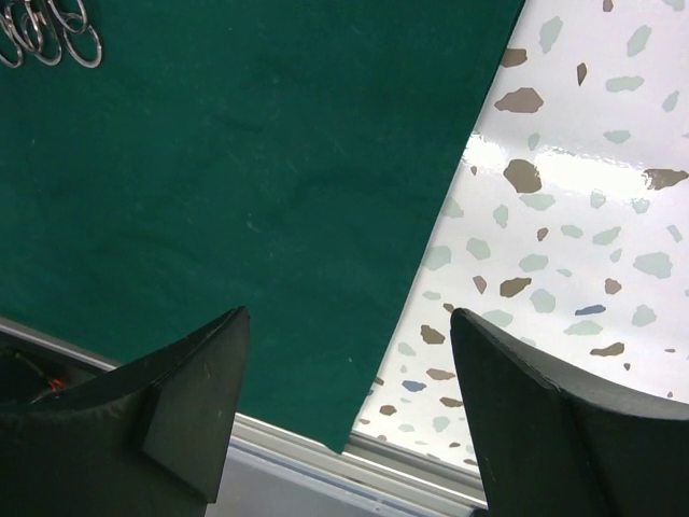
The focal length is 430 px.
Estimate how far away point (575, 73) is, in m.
0.187
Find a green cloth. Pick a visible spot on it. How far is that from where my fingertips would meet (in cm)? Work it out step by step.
Where the fingertips would meet: pixel (349, 316), depth ≈ 14.9 cm
Green cloth: pixel (254, 155), depth ≈ 25.4 cm
Ahead = object depth − fingertip depth = 25.4 − 14.9 = 10.5 cm
Right of the fingertips ≈ -5.8 cm
Down from the fingertips ≈ -8.4 cm
Straight-line distance = √(ahead² + right² + down²) = √(10.5² + (-5.8)² + (-8.4)²) = 14.6 cm
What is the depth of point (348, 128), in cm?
22.8
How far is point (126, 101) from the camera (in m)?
0.259
